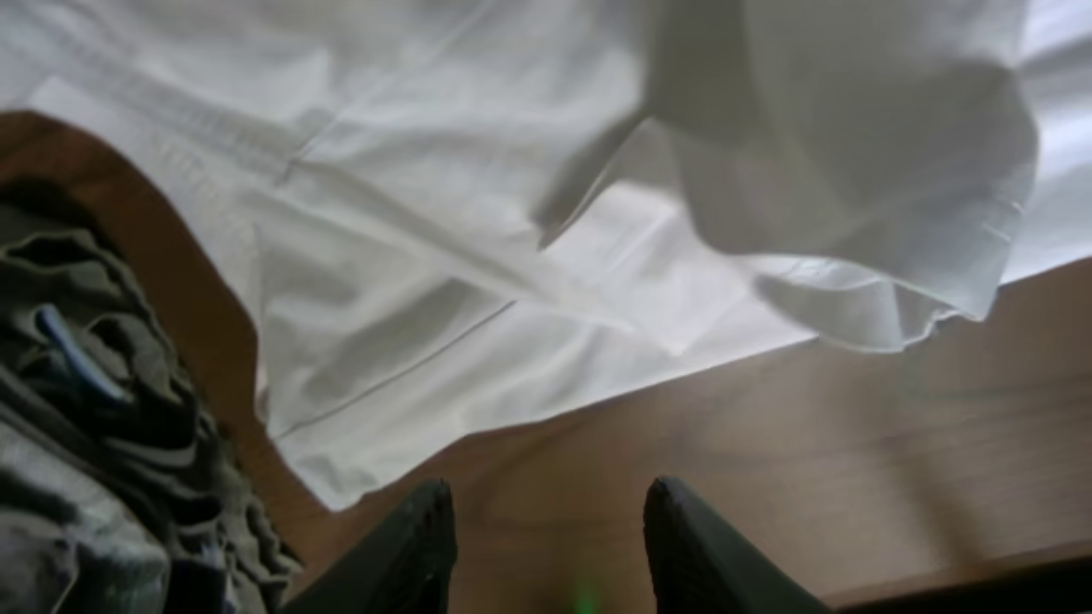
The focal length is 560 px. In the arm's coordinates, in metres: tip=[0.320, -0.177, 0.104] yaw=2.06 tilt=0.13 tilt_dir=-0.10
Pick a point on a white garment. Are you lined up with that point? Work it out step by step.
White garment: at (449, 171)
Where the gripper would land: (571, 253)
Gap right in the image ≈ -0.039 m
Gap up in the image ≈ 0.023 m
Image right, in the arm's axes = (cos(yaw), sin(yaw)) = (cos(2.06), sin(2.06)) = (-0.470, 0.883)
Image up, in the arm's axes = (-sin(yaw), cos(yaw)) = (-0.883, -0.470)
Move = gap right · image right + gap up · image up = -0.039 · (-0.470, 0.883) + 0.023 · (-0.883, -0.470) = (-0.002, -0.045) m
Target = tip + move = (0.320, -0.177) + (-0.002, -0.045) = (0.318, -0.222) m
Distance to move = √((-0.002)² + (-0.045)²) = 0.045 m
Lined up (within 0.02 m)? 0.045 ≥ 0.02, so no
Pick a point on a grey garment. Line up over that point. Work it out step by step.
Grey garment: at (99, 399)
Where the gripper would land: (571, 253)
Gap right in the image ≈ -0.192 m
Gap up in the image ≈ -0.076 m
Image right, in the arm's axes = (cos(yaw), sin(yaw)) = (cos(2.06), sin(2.06)) = (-0.470, 0.883)
Image up, in the arm's axes = (-sin(yaw), cos(yaw)) = (-0.883, -0.470)
Move = gap right · image right + gap up · image up = -0.192 · (-0.470, 0.883) + (-0.076) · (-0.883, -0.470) = (0.157, -0.134) m
Target = tip + move = (0.320, -0.177) + (0.157, -0.134) = (0.477, -0.311) m
Distance to move = √(0.157² + (-0.134)²) = 0.206 m
Lined up before moving (within 0.02 m)? 0.206 ≥ 0.02, so no
